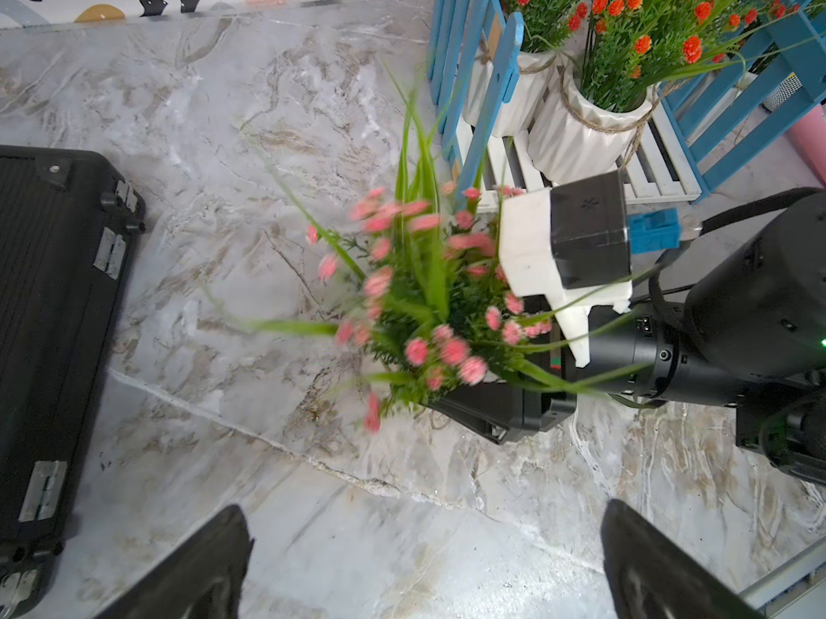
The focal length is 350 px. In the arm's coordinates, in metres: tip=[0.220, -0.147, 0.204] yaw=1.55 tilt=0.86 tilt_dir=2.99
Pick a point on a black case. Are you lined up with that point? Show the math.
Black case: pixel (36, 214)
Where the gripper would land, going straight down: (389, 490)
Error right in the picture ≈ -0.252 m
Error up in the picture ≈ 0.167 m
Picture right, in the arm's axes = (cos(yaw), sin(yaw)) = (cos(1.55), sin(1.55)) = (0.021, 1.000)
Picture up, in the arm's axes = (-sin(yaw), cos(yaw)) = (-1.000, 0.021)
Move = error right * picture right + error up * picture up = -0.252 * (0.021, 1.000) + 0.167 * (-1.000, 0.021) = (-0.172, -0.248) m
New position = tip + move = (0.220, -0.147) + (-0.172, -0.248) = (0.048, -0.395) m
Distance to move = sqrt((-0.172)^2 + (-0.248)^2) = 0.302 m
Lined up (within 0.02 m)? 0.302 >= 0.02, so no
